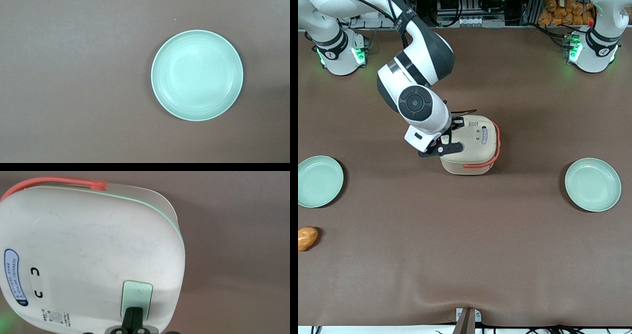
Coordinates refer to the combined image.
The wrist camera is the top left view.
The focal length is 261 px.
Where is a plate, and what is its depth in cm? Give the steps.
Location: (196, 75)
Edge pixels: (151, 75), (243, 75)
Size in pixels = 243 - 151 = 92 px
True size: about 18.7 cm
Distance = focal length * true size / size in pixels = 261 * 18.7 / 92 = 53.1 cm
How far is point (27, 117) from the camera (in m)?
0.57
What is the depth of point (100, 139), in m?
0.57
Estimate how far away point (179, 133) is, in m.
0.57
